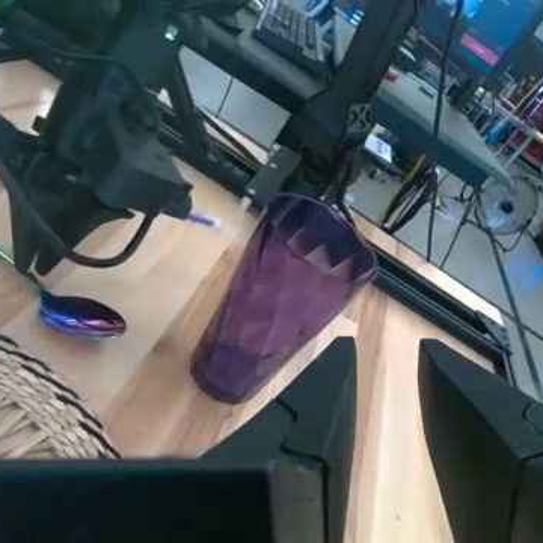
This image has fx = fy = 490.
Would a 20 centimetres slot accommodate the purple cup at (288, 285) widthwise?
Yes

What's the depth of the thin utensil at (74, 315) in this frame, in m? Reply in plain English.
The z-distance from the camera to the thin utensil at (74, 315) is 0.343 metres.

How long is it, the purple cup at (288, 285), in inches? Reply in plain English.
Measured end to end, the purple cup at (288, 285) is approximately 6.6 inches.

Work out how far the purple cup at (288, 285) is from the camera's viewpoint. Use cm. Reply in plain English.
Relative to the camera, the purple cup at (288, 285) sits at a depth of 31.4 centimetres.

